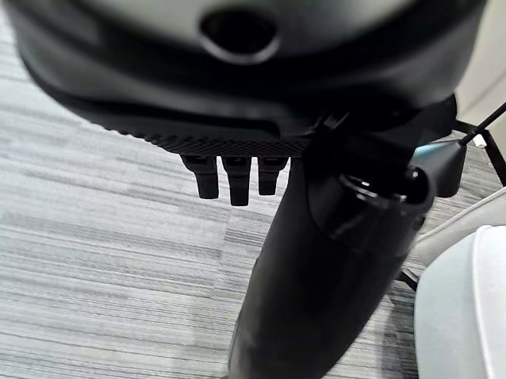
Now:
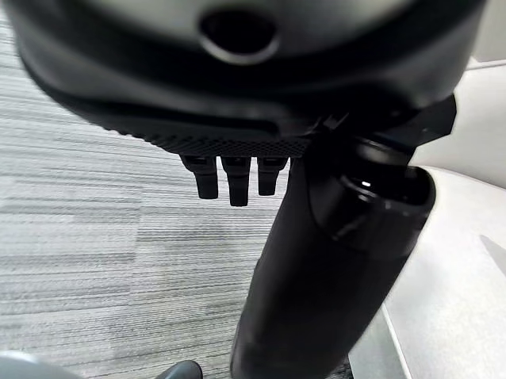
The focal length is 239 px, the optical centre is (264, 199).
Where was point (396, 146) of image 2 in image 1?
on the gripper
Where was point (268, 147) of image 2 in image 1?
on the gripper
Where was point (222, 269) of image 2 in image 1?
hidden
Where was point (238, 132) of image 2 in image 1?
on the gripper
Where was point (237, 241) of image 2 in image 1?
hidden
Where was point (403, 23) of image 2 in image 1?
on the gripper
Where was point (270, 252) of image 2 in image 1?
on the gripper
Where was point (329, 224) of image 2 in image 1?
on the gripper
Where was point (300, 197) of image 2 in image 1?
on the gripper
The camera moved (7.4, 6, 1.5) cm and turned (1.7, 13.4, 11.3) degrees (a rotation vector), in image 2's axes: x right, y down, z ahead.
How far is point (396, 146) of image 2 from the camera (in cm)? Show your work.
Same point in image 1: it moves with the camera, so can't triangulate
Depth by eye ≈ 6.2 cm
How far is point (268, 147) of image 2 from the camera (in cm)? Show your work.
Same point in image 1: it moves with the camera, so can't triangulate
Depth by eye ≈ 7.7 cm
